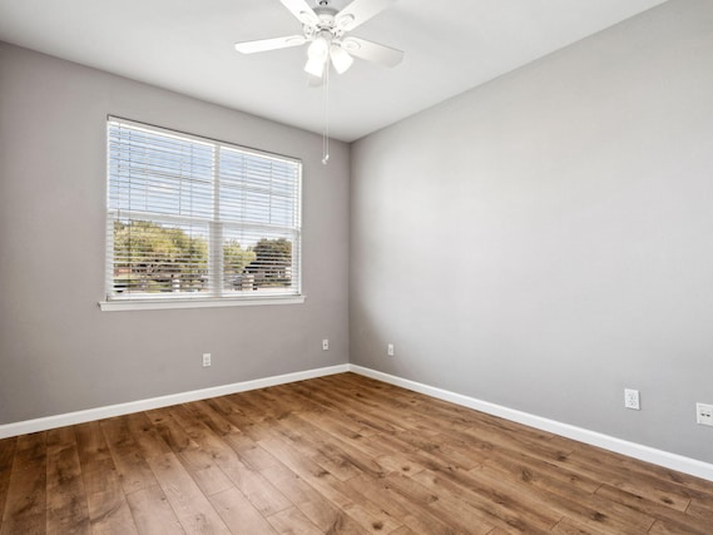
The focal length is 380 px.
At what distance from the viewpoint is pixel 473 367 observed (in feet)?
10.8

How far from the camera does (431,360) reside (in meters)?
3.64

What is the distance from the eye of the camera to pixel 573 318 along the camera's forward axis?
2.72 meters

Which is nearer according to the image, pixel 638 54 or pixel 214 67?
pixel 638 54

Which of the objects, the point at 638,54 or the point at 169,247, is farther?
the point at 169,247

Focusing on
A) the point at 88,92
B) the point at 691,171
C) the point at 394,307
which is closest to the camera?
the point at 691,171

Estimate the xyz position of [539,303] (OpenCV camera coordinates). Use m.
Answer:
(1.36, 0.27, 2.90)

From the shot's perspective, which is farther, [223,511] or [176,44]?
[176,44]

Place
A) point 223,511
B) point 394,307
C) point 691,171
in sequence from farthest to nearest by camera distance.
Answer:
point 394,307
point 691,171
point 223,511

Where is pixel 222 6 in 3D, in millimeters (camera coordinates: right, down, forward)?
(-820, -1586, 2276)

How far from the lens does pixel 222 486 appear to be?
79.0 inches

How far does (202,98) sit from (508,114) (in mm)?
2672

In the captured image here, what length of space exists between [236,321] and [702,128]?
3666mm

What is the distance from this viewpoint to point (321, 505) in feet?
6.10

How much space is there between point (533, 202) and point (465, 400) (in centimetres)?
174

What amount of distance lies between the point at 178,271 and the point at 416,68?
2619 millimetres

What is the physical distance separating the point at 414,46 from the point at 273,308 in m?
2.65

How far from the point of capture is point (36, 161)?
8.67 feet

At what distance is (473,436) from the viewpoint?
8.90 ft

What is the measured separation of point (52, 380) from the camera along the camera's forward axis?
267 cm

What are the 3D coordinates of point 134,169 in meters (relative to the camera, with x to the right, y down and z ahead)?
(-1.85, -0.81, 3.09)

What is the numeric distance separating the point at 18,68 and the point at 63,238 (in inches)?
48.3

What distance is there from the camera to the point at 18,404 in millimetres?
2546
